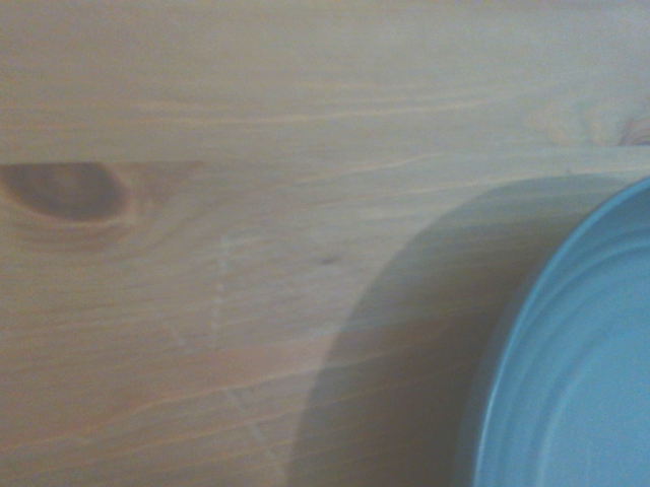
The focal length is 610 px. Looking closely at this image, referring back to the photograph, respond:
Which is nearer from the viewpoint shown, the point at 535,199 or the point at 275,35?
the point at 275,35

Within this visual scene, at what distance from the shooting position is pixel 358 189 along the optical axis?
16.6cm

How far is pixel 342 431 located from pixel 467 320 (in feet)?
0.157

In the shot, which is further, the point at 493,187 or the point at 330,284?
the point at 493,187

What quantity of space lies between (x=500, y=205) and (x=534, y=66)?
4.7 cm

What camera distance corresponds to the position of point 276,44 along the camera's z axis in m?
0.160

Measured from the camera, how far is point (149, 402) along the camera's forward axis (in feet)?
0.465

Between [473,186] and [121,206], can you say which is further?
[473,186]

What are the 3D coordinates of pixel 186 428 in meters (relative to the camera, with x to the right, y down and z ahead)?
(-0.032, 0.042, 0.144)

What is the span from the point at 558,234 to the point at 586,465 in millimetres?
67

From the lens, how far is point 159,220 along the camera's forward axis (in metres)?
0.146

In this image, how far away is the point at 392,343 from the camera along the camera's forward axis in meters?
0.165

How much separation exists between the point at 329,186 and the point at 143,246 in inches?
1.97

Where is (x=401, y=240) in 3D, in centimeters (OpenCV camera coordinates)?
(2.2, -0.3, 16.9)

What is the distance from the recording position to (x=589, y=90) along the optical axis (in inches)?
7.86

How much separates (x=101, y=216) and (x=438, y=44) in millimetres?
106

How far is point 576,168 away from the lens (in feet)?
0.637

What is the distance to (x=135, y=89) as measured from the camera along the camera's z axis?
0.146m

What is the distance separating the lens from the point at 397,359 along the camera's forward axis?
0.165 metres

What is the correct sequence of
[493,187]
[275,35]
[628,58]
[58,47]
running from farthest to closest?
[628,58] > [493,187] > [275,35] > [58,47]

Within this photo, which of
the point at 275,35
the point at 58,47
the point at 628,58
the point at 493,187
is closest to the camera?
the point at 58,47

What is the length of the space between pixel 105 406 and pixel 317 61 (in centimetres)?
10.1

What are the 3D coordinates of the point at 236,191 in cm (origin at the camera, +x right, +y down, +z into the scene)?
(-2.2, -1.5, 15.3)
